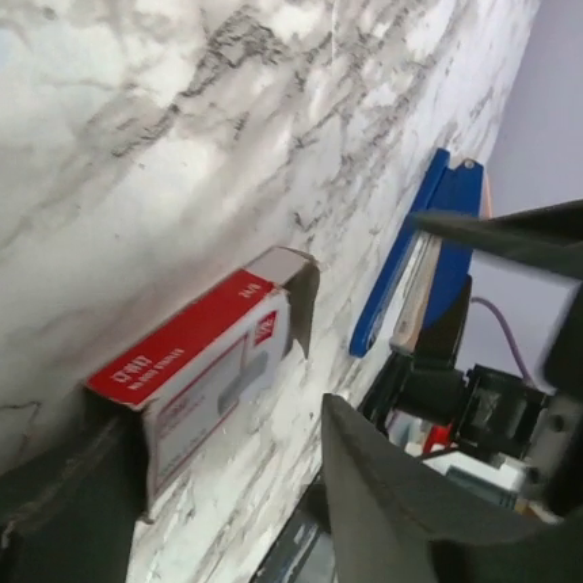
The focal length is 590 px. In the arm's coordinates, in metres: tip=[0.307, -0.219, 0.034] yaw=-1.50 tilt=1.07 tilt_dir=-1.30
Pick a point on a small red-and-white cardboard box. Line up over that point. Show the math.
Small red-and-white cardboard box: pixel (197, 369)
Where the gripper would land: (209, 397)
Offset right in the picture ≈ -0.003 m
Offset up in the picture ≈ 0.012 m
Picture right, in the arm's axes = (cos(yaw), sin(yaw)) = (cos(-1.50), sin(-1.50)) = (0.071, -0.997)
Picture up, in the arm's axes = (-sin(yaw), cos(yaw)) = (0.997, 0.071)
Move = offset right × picture right + offset up × picture up = -0.003 × (0.071, -0.997) + 0.012 × (0.997, 0.071) = (0.012, 0.004) m
Goal = tip + move = (0.307, -0.219) + (0.012, 0.004) = (0.319, -0.215) m
Length of the move = √(0.012² + 0.004²) = 0.013 m
Lined up before moving (within 0.02 m)? 0.013 < 0.02, so yes
